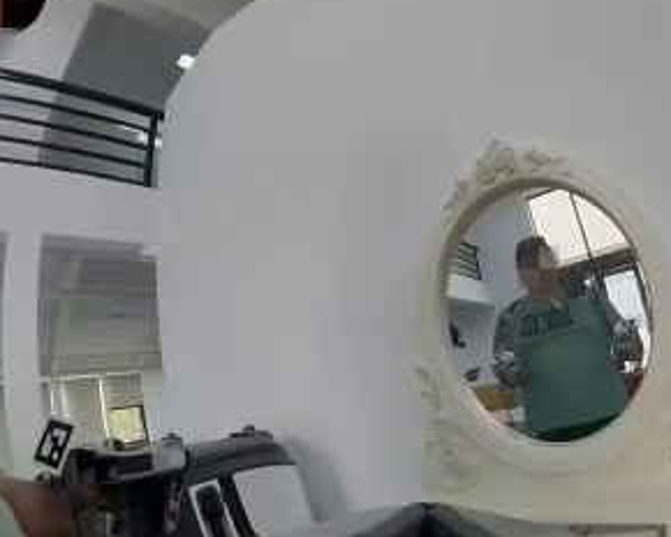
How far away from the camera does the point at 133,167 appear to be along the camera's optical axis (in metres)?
2.804

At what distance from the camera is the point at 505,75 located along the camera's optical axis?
74.8cm

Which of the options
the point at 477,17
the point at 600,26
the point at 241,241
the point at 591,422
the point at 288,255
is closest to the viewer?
the point at 591,422

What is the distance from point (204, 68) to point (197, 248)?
1429 mm

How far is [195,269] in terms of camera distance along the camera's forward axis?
189.2cm

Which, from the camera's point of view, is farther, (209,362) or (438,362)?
(209,362)

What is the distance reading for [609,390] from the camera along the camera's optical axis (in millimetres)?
509

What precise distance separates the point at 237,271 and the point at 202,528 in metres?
1.032

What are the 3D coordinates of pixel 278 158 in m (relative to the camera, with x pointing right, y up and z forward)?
(-0.227, 0.428, 1.398)

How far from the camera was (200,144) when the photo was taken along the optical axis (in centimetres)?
212.2

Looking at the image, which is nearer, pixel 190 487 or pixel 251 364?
pixel 190 487

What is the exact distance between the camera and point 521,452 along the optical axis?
0.593 m

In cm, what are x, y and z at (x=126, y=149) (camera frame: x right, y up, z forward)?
(-176.9, 101.8, 286.7)

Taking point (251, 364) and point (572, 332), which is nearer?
point (572, 332)

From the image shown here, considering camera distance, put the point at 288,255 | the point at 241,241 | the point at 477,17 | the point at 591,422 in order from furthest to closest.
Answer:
1. the point at 241,241
2. the point at 288,255
3. the point at 477,17
4. the point at 591,422

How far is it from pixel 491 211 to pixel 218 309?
4.234 ft

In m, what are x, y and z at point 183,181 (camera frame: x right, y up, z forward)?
(-0.958, 0.553, 2.236)

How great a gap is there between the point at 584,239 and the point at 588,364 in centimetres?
26.1

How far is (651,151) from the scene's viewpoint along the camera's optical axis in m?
0.495

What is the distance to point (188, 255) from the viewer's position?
6.563ft

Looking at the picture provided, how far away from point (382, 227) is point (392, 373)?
39.1 cm

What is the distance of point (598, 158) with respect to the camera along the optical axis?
56.9 cm

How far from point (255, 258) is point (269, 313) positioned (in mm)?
248
